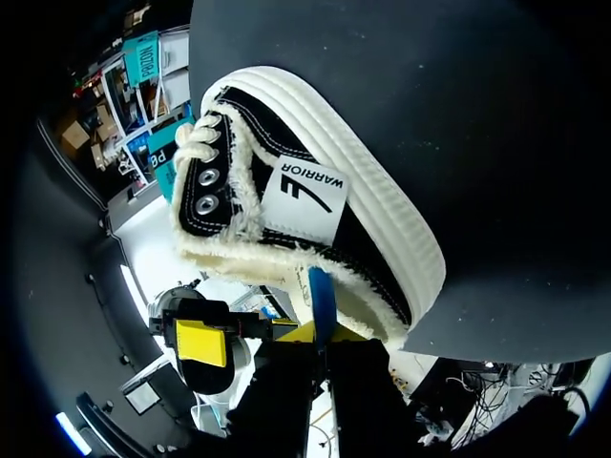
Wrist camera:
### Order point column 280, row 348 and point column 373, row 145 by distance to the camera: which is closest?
point column 280, row 348

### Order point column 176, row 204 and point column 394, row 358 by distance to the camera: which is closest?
point column 176, row 204

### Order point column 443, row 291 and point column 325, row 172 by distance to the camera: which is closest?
point column 325, row 172

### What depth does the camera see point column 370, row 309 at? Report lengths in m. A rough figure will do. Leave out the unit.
0.09

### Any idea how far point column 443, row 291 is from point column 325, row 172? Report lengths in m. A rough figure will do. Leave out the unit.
0.10

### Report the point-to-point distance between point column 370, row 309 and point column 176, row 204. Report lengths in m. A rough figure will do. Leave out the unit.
0.11

